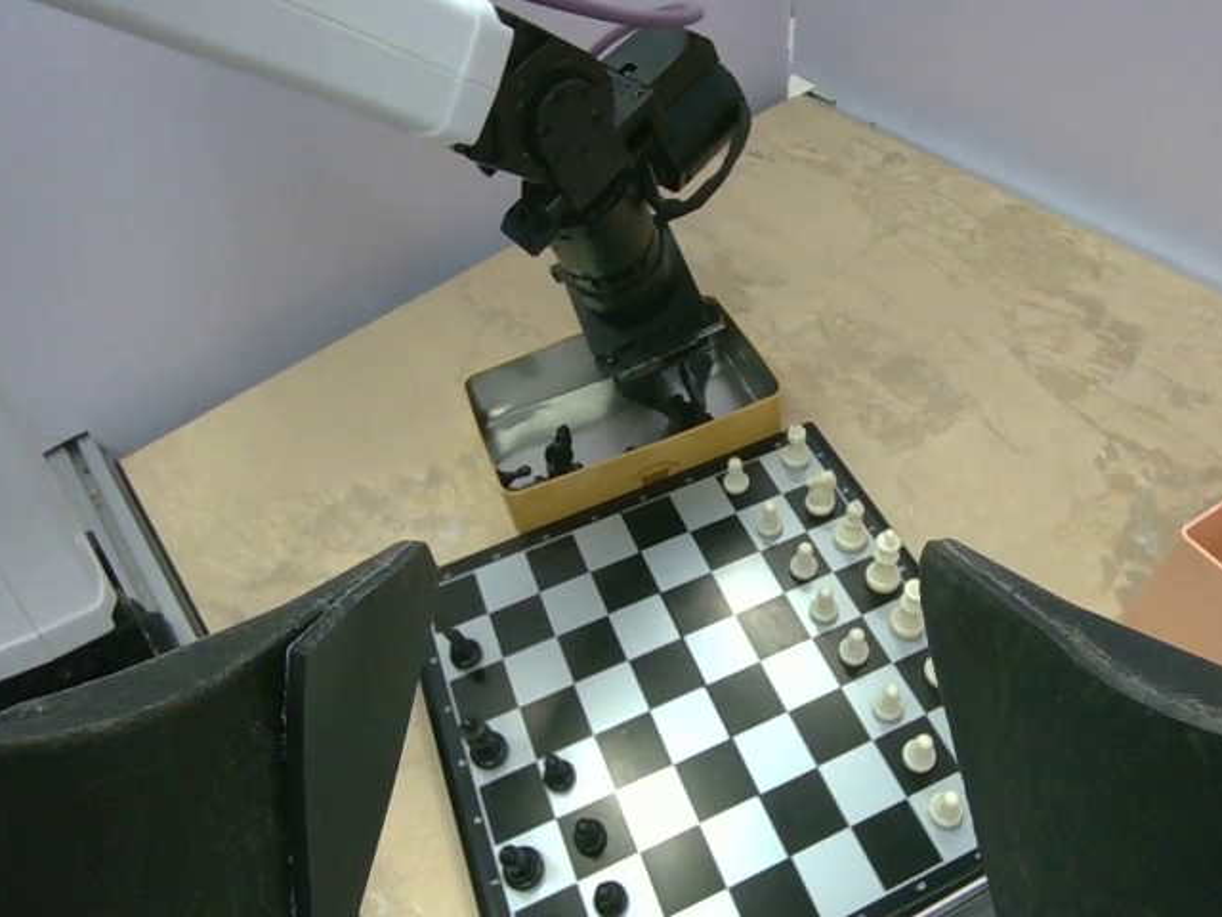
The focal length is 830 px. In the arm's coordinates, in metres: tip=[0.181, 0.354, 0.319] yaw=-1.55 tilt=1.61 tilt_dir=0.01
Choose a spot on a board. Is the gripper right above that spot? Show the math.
Board: at (659, 673)
Spot straight below the gripper: below the image
Offset right in the image ≈ -0.036 m
Offset up in the image ≈ 0.125 m
Image right, in the arm's axes = (cos(yaw), sin(yaw)) = (cos(-1.55), sin(-1.55)) = (0.021, -1.000)
Image up, in the arm's axes = (-sin(yaw), cos(yaw)) = (1.000, 0.021)
Move = offset right · image right + offset up · image up = -0.036 · (0.021, -1.000) + 0.125 · (1.000, 0.021) = (0.124, 0.039) m
New position = tip + move = (0.181, 0.354) + (0.124, 0.039) = (0.305, 0.393) m
Distance to move = √(0.124² + 0.039²) = 0.130 m
Lined up (within 0.02 m)? 0.130 ≥ 0.02, so no
